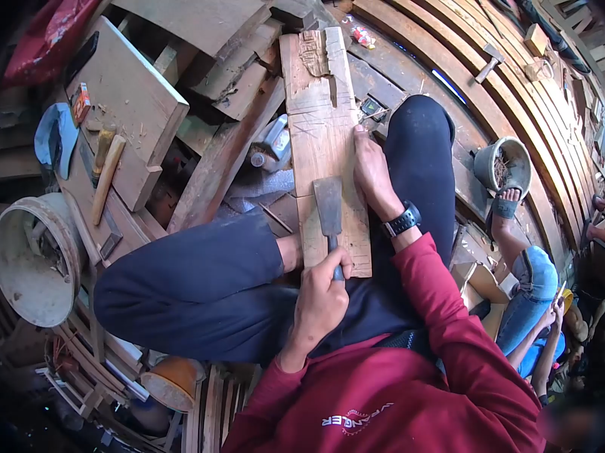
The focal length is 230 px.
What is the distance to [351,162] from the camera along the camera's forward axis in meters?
0.358

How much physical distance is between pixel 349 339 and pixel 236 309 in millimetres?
200

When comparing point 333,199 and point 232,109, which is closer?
point 333,199

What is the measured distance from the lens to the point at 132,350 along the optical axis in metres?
0.752

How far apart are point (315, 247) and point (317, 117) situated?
22.3 centimetres

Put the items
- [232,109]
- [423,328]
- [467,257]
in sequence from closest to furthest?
[423,328] < [232,109] < [467,257]

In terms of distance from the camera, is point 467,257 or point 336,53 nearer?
point 336,53

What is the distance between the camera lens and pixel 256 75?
379 millimetres

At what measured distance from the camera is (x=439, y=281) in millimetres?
310

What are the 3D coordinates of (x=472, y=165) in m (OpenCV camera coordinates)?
(0.788, -0.293, 0.848)

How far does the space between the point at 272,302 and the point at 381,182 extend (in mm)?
271

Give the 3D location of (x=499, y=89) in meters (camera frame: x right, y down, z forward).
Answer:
(0.862, -0.620, 0.605)

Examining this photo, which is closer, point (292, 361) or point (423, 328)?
point (292, 361)

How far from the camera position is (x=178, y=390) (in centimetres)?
85.4

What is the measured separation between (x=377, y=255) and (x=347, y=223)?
87 millimetres

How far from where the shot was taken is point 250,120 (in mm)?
515

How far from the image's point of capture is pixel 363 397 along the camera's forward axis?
23.6 centimetres

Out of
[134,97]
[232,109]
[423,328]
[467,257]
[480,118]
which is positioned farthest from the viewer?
[480,118]

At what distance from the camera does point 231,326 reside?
1.127ft

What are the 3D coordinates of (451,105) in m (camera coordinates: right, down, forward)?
(0.661, -0.549, 0.780)

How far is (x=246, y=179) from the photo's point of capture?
3.009 feet

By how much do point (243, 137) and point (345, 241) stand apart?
15.01 inches

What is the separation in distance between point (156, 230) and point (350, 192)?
52.4 centimetres
